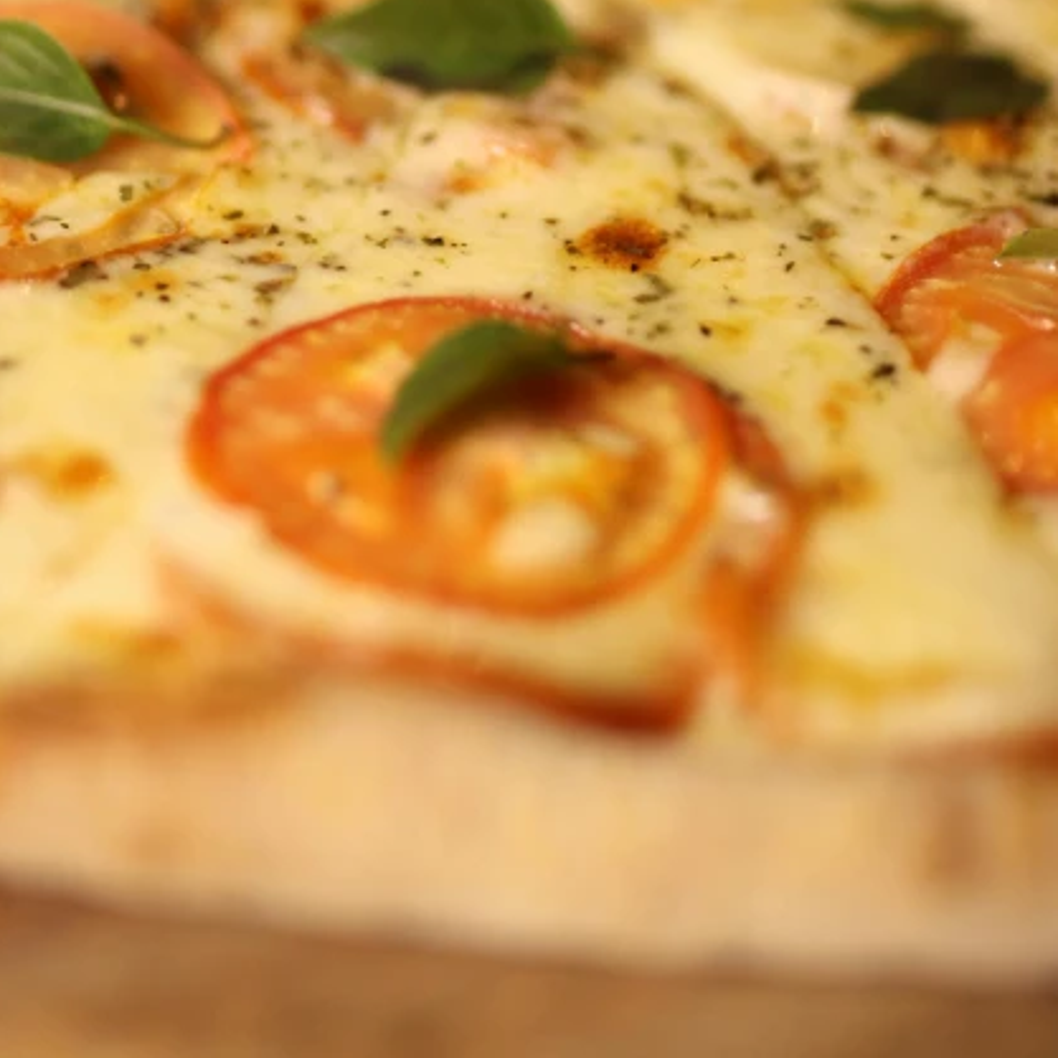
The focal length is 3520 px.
Operator: How far apart are the green basil leaf at (11, 90) and the point at (975, 219) in real space, point to point? I need it in centimetres.
Robot: Measured point to point, the green basil leaf at (11, 90) and the point at (975, 219) are 12.0cm apart.
Operator: Looking at this photo, what's the depth of the sliced tomato with seeds at (493, 468)? I need it in centimetres.
Robot: The sliced tomato with seeds at (493, 468) lies at roughly 37.7cm from the camera.
Operator: please estimate depth for the green basil leaf at (11, 90)
I need it in centimetres.
Robot: The camera sees the green basil leaf at (11, 90) at a depth of 43.3cm.
Operator: What's the camera depth reading for the point at (222, 744)? I need it in centimetres.
Robot: In this image, the depth of the point at (222, 744) is roughly 35.2cm.
Operator: Please identify which of the point at (975, 219) and the point at (704, 592) is nearest the camera.
Robot: Of the point at (975, 219) and the point at (704, 592), nearest the camera position is the point at (704, 592).
Operator: what depth is the point at (270, 402) at
I need it in centimetres.
Robot: The depth of the point at (270, 402) is 38.8cm.
Operator: The sliced tomato with seeds at (493, 468) is how far from the point at (270, 402)? I need it in centimetres.
Robot: In the real scene, the point at (270, 402) and the sliced tomato with seeds at (493, 468) are separated by 2.7cm, point to point.
